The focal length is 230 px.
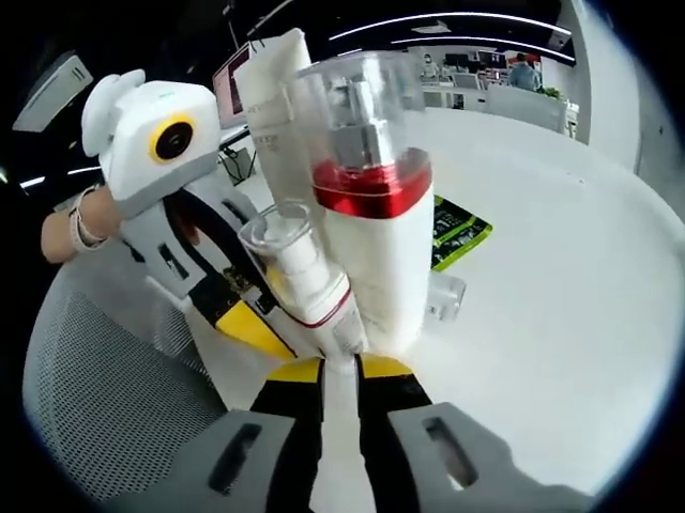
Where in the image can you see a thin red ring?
[329,315]

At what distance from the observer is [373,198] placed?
0.07 metres

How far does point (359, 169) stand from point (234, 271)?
9.31 inches

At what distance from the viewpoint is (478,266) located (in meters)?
0.18

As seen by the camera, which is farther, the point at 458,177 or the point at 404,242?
the point at 458,177

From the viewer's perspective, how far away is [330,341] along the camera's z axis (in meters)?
0.10

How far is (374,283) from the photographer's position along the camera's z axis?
0.301ft

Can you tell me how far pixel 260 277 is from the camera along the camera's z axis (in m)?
0.14

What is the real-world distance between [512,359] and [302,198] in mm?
173

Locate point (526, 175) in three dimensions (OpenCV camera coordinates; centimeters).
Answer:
(32.1, -13.9, 27.4)

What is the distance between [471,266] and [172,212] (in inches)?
9.54

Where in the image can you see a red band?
(376, 213)

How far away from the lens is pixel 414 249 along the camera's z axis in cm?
8.1

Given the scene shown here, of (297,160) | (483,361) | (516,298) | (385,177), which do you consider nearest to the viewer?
(385,177)

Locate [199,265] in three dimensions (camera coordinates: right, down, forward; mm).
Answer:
(-77, 5, 106)

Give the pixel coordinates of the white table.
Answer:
(557,322)

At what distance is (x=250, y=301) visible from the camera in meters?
0.21

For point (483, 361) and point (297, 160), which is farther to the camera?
point (483, 361)

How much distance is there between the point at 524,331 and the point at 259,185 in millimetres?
509

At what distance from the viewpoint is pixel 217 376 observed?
6.17 inches
